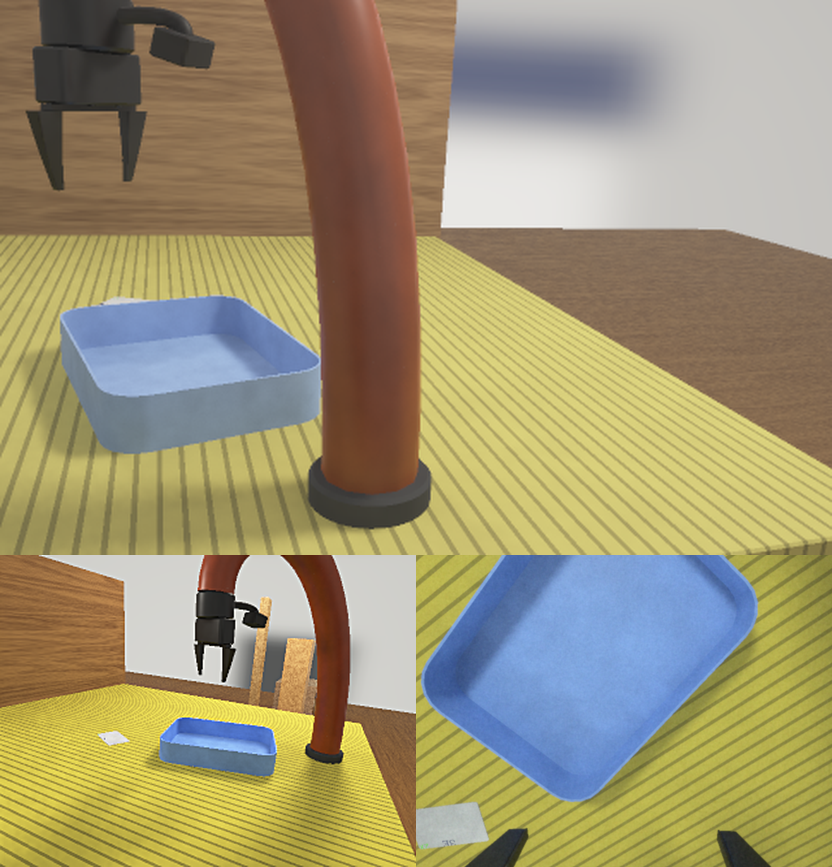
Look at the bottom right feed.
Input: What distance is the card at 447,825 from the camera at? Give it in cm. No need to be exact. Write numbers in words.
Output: thirty-six centimetres
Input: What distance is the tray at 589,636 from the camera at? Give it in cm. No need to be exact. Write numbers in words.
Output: twenty-nine centimetres
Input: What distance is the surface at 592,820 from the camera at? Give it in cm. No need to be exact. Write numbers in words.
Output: thirty-six centimetres
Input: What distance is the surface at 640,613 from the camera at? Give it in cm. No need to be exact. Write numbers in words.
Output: twenty-eight centimetres
